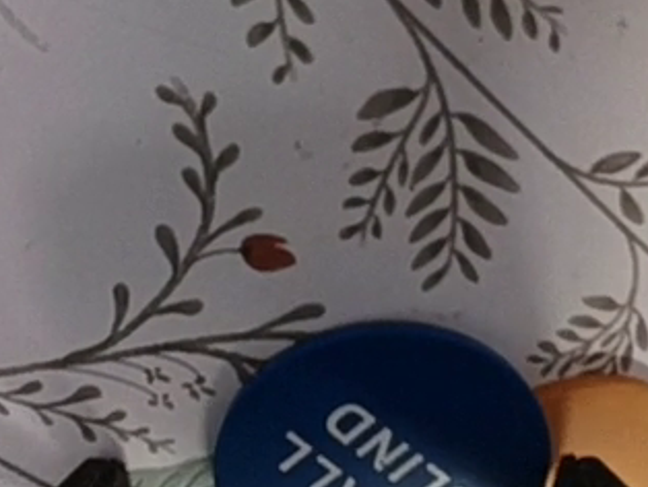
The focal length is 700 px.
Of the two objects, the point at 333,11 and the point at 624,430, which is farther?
the point at 624,430

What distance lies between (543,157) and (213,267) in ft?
0.147

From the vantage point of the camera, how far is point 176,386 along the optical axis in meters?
0.096

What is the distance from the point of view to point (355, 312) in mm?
94

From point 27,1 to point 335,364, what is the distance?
0.196 feet

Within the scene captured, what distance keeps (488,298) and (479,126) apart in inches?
0.96

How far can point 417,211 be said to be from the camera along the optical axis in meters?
0.089

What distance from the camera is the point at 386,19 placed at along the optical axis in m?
0.079

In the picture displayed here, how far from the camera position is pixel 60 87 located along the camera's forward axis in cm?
7.9

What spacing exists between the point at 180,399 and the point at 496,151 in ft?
0.179

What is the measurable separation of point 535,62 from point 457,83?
1.1 cm

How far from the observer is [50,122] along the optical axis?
0.263ft

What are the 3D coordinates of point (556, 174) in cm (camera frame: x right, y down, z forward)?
(3.1, -0.9, 8.9)

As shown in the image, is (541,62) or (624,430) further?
(624,430)

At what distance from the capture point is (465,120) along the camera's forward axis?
0.085m

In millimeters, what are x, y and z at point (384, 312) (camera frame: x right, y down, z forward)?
(8, 9, 94)

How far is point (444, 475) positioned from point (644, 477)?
0.131 feet

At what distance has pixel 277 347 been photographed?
3.73 inches

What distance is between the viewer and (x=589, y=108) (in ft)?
0.281

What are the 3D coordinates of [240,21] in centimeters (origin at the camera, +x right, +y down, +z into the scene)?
(-1.0, -2.5, 7.8)
